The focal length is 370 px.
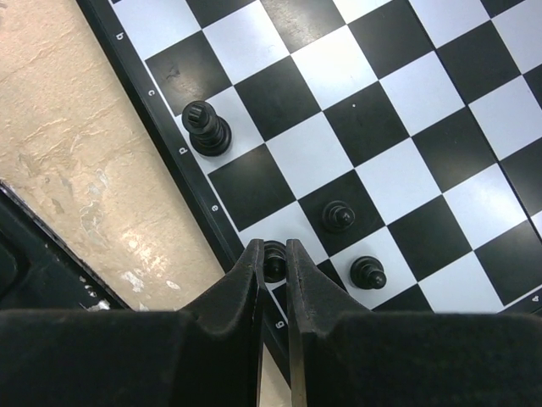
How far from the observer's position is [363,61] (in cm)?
17.8

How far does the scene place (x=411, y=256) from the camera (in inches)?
6.88

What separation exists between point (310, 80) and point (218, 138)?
0.181 feet

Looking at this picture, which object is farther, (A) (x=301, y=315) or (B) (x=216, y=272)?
(B) (x=216, y=272)

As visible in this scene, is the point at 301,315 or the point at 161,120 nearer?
the point at 301,315

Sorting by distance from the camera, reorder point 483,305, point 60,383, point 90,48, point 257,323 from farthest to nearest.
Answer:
point 90,48 → point 483,305 → point 257,323 → point 60,383

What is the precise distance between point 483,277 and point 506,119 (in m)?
0.078

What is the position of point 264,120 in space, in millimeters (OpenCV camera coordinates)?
(-3, -39, 177)

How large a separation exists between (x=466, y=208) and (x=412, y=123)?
4.9 centimetres

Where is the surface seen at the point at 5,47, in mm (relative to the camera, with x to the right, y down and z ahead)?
(-140, -82, 196)

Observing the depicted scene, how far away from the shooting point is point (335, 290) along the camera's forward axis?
91 millimetres

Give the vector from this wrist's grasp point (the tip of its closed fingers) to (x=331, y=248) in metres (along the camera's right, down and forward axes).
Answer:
(0.027, 0.004, 0.026)

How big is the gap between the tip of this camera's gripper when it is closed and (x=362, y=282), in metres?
0.047

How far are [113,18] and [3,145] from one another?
88 mm

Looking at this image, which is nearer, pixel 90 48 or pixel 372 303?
pixel 372 303

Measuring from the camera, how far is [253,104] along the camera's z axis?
0.582 ft

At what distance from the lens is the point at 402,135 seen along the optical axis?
177mm

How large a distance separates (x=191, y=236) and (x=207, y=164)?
1.58 inches

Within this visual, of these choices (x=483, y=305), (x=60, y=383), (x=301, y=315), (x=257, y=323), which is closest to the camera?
(x=60, y=383)

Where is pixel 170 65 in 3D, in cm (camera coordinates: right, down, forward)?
(-4.8, -6.6, 17.8)

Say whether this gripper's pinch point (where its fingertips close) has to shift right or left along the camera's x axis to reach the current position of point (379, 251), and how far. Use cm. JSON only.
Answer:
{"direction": "right", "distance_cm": 5.0}

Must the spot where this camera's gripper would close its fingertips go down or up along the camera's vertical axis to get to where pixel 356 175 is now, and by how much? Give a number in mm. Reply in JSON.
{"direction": "up", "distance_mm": 31}

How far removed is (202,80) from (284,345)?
13.3 cm

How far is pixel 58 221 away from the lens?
19.2 cm

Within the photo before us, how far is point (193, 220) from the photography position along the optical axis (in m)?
0.192

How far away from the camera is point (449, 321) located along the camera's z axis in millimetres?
33

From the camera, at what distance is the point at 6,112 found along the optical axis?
195 mm
